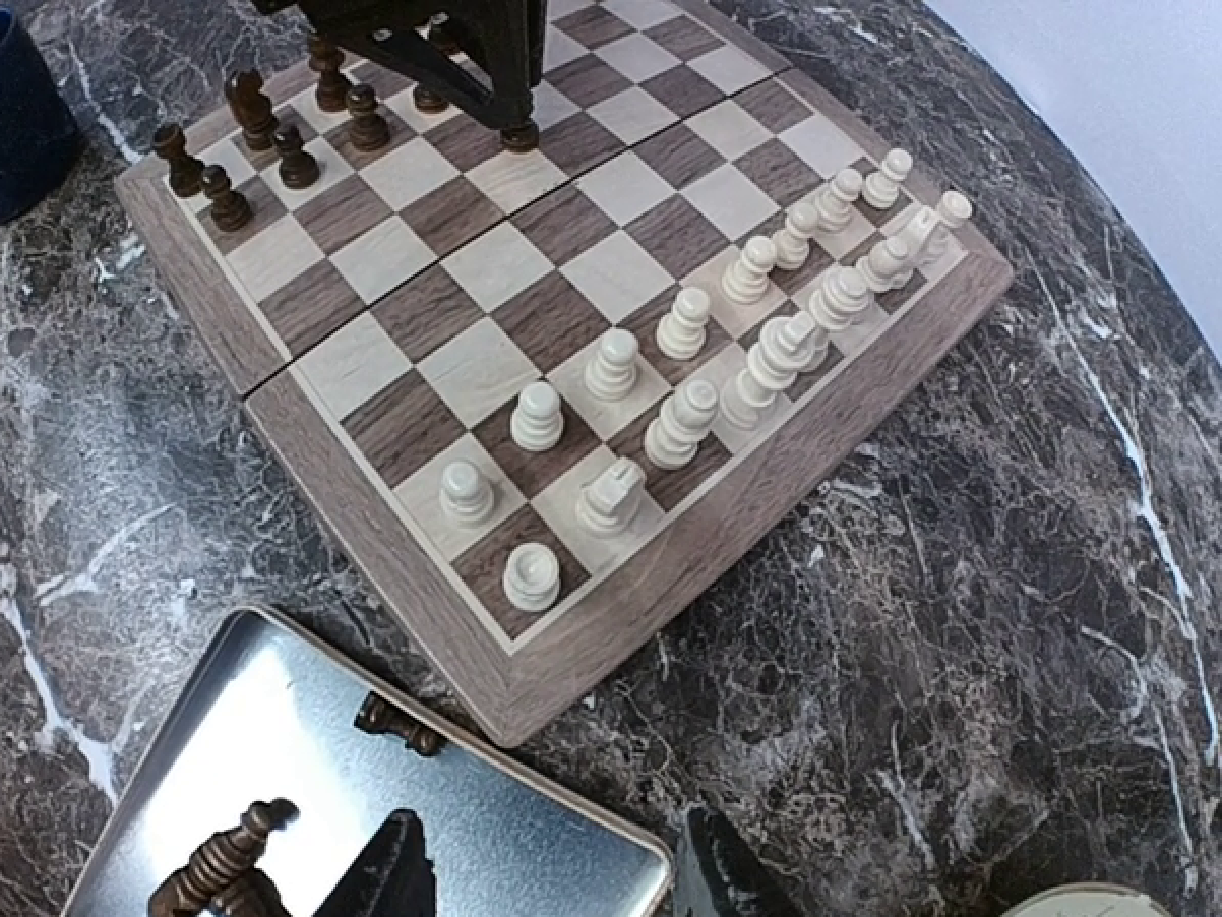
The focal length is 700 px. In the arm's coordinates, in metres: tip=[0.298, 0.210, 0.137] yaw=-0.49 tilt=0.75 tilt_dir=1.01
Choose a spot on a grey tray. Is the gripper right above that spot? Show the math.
Grey tray: at (552, 883)
Where the gripper would land: (531, 771)
Gap right in the picture: about 0.008 m
Gap up in the picture: about -0.040 m
Picture right, in the arm's axes = (cos(yaw), sin(yaw)) = (cos(-0.49), sin(-0.49)) = (0.882, -0.471)
Picture up, in the arm's axes = (-sin(yaw), cos(yaw)) = (0.471, 0.882)
Move = gap right * picture right + gap up * picture up = 0.008 * (0.882, -0.471) + (-0.040) * (0.471, 0.882) = (-0.012, -0.039) m
Target = tip + move = (0.298, 0.210) + (-0.012, -0.039) = (0.286, 0.171) m
Distance to move = sqrt((-0.012)^2 + (-0.039)^2) = 0.041 m
Lined up (within 0.02 m)? 0.041 >= 0.02, so no
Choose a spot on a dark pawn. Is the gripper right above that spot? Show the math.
Dark pawn: at (171, 143)
Where the gripper would land: (531, 771)
Gap right in the picture: about -0.142 m
Gap up in the picture: about 0.213 m
Picture right, in the arm's axes = (cos(yaw), sin(yaw)) = (cos(-0.49), sin(-0.49)) = (0.882, -0.471)
Picture up, in the arm's axes = (-sin(yaw), cos(yaw)) = (0.471, 0.882)
Move = gap right * picture right + gap up * picture up = -0.142 * (0.882, -0.471) + 0.213 * (0.471, 0.882) = (-0.025, 0.255) m
Target = tip + move = (0.298, 0.210) + (-0.025, 0.255) = (0.273, 0.465) m
Distance to move = sqrt((-0.025)^2 + 0.255^2) = 0.256 m
Lined up (within 0.02 m)? 0.256 >= 0.02, so no
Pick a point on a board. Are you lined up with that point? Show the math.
Board: at (379, 316)
Where the gripper would land: (531, 771)
Gap right in the picture: about -0.053 m
Gap up in the picture: about 0.146 m
Picture right, in the arm's axes = (cos(yaw), sin(yaw)) = (cos(-0.49), sin(-0.49)) = (0.882, -0.471)
Picture up, in the arm's axes = (-sin(yaw), cos(yaw)) = (0.471, 0.882)
Move = gap right * picture right + gap up * picture up = -0.053 * (0.882, -0.471) + 0.146 * (0.471, 0.882) = (0.022, 0.154) m
Target = tip + move = (0.298, 0.210) + (0.022, 0.154) = (0.320, 0.364) m
Distance to move = sqrt(0.022^2 + 0.154^2) = 0.156 m
Lined up (within 0.02 m)? 0.156 >= 0.02, so no
